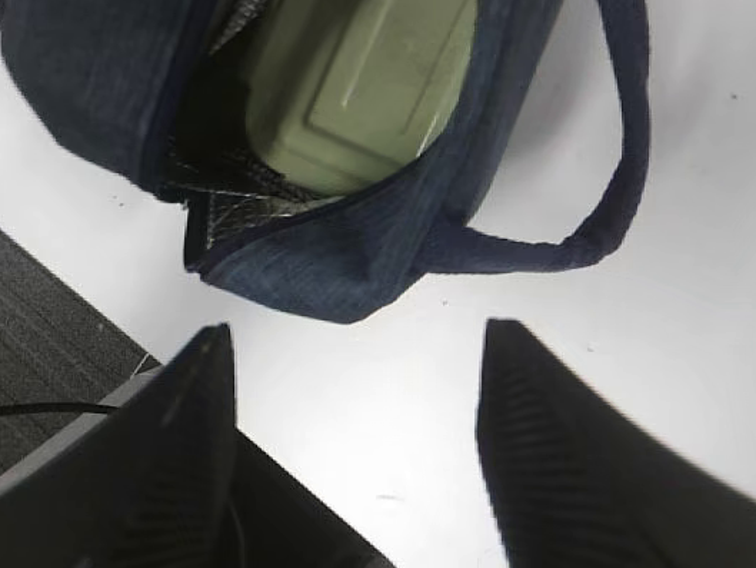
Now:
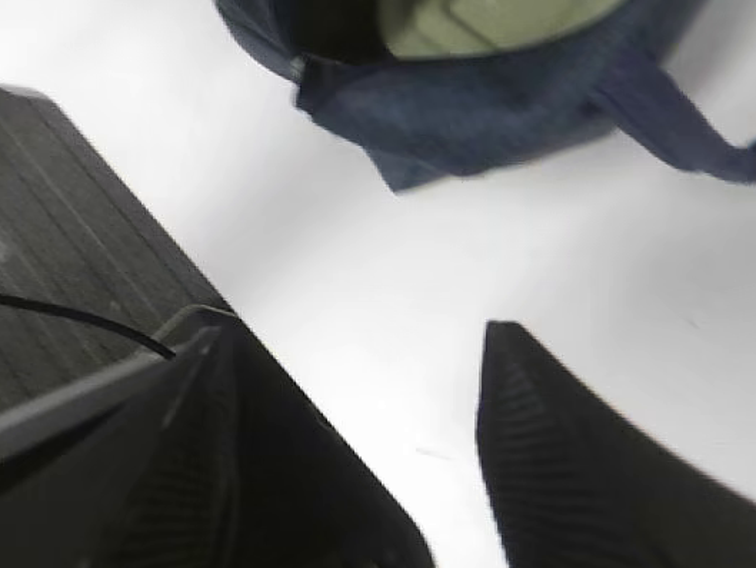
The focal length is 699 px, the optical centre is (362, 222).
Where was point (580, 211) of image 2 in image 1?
hidden
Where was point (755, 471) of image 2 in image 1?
hidden
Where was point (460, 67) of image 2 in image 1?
[314, 227]
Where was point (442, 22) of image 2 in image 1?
[306, 134]
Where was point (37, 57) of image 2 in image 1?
out of view
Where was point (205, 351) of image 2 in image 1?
on the gripper
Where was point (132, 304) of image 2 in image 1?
hidden
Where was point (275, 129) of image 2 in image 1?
hidden
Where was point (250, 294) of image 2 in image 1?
hidden
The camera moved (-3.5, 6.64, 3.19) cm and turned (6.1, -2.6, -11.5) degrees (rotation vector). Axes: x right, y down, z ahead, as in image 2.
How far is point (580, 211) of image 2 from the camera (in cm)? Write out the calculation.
Same point in image 1: hidden, so can't triangulate
Depth by eye ≈ 31.4 cm
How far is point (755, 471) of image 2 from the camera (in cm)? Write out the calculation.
Same point in image 1: hidden, so can't triangulate
Depth by eye ≈ 27.6 cm
